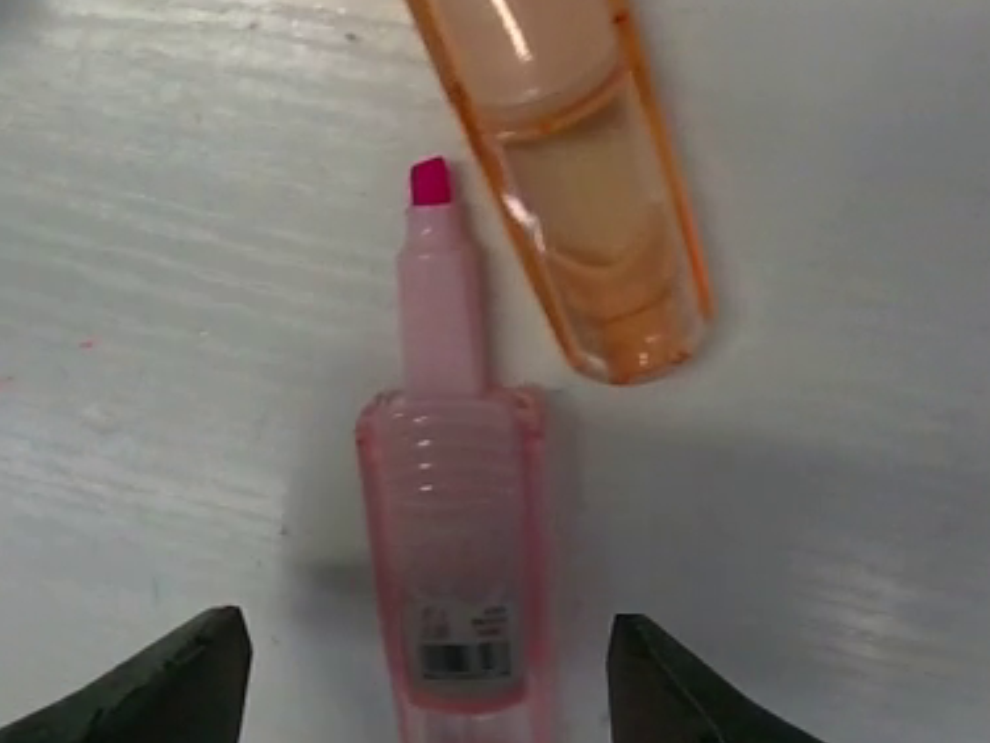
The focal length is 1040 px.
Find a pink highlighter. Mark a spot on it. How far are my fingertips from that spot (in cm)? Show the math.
Where the fingertips would meet: at (421, 639), depth ~ 14.9 cm
Pink highlighter: at (448, 446), depth ~ 14.2 cm
Ahead = object depth - fingertip depth = 14.2 - 14.9 = -0.7 cm
Right of the fingertips ~ 0.4 cm
Down from the fingertips ~ -2.7 cm
Total distance = sqrt(ahead**2 + right**2 + down**2) = sqrt((-0.7)**2 + 0.4**2 + (-2.7)**2) = 2.8 cm
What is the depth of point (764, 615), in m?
0.160
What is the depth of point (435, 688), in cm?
15.1
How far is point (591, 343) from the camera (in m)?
0.139
